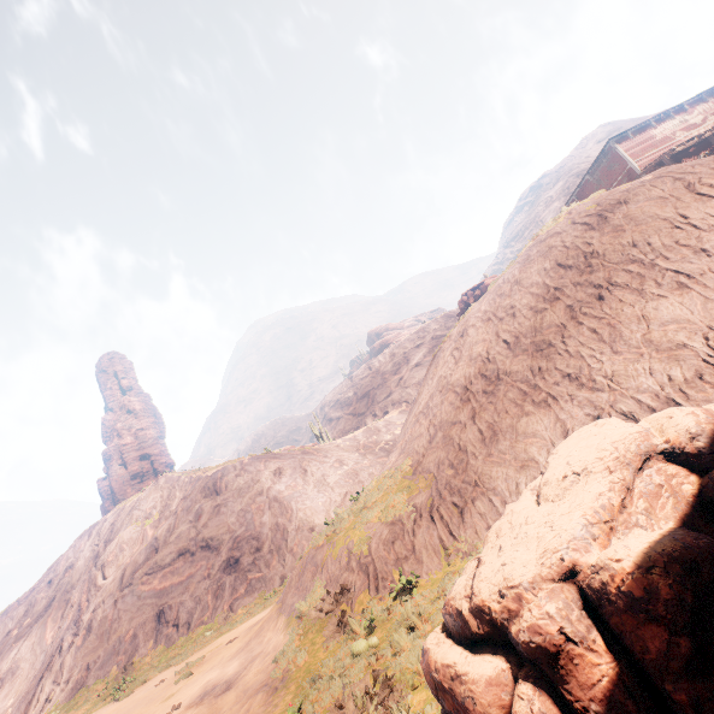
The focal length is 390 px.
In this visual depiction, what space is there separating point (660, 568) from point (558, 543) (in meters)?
0.76

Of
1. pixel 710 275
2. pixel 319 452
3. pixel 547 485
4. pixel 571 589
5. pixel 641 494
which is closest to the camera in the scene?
pixel 571 589

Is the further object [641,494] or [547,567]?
[641,494]

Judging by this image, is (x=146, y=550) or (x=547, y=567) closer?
(x=547, y=567)

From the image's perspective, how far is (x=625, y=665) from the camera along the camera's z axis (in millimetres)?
2804

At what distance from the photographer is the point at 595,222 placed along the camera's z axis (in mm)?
12964

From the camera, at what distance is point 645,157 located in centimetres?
2509

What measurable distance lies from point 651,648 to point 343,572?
9.87 meters

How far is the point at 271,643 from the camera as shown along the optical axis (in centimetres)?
1153

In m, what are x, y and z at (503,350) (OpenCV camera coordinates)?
(5.27, -0.19, 13.92)

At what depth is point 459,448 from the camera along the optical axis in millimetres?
12479

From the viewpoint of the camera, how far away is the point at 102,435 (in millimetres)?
61653

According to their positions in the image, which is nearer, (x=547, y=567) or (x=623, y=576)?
(x=623, y=576)

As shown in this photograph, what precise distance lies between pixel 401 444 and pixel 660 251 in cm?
1219

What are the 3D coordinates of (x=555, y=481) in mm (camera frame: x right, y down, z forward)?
(2185, 1374, 4248)

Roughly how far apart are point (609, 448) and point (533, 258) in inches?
497

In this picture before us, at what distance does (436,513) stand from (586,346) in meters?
6.43

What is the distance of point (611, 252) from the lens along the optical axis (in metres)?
11.9

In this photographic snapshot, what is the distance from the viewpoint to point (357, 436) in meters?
41.5

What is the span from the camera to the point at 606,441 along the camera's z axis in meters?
4.26

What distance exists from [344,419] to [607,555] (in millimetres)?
58308

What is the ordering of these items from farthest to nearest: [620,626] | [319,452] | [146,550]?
[319,452] → [146,550] → [620,626]

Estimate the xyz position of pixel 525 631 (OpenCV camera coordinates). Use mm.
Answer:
(1326, 2169, 3013)
